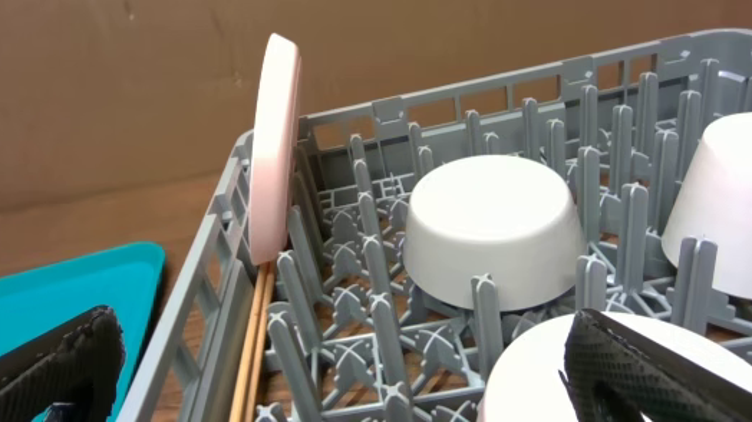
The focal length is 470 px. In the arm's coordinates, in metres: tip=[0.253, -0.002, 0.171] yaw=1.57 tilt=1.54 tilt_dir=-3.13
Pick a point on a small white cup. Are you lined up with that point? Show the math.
Small white cup: at (742, 190)
Spot straight below the gripper: below the picture
Gap right in the picture ≈ 0.192 m
Gap up in the picture ≈ 0.139 m
Picture right, in the arm's axes = (cos(yaw), sin(yaw)) = (cos(1.57), sin(1.57)) = (0.001, 1.000)
Picture up, in the arm's axes = (-sin(yaw), cos(yaw)) = (-1.000, 0.001)
Move = gap right × picture right + gap up × picture up = 0.192 × (0.001, 1.000) + 0.139 × (-1.000, 0.001) = (-0.139, 0.192) m
Goal = tip + move = (0.253, -0.002) + (-0.139, 0.192) = (0.114, 0.190) m
Length of the move = √((-0.139)² + 0.192²) = 0.237 m
Lined up (within 0.02 m)? 0.237 ≥ 0.02, so no
